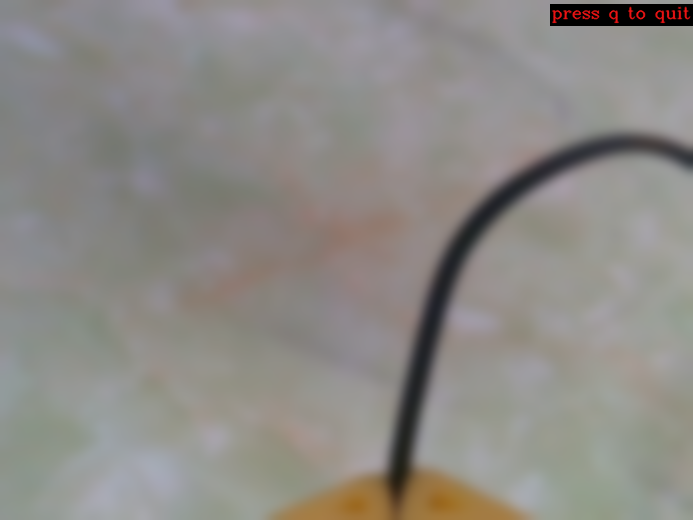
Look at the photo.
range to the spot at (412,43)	212 mm
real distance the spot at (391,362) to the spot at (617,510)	95 mm
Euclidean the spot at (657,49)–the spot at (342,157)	136 mm
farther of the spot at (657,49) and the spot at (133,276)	the spot at (657,49)
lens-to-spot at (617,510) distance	196 mm
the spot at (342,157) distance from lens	201 mm
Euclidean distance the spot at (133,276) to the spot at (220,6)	93 mm
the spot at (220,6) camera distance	202 mm
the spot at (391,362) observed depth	192 mm
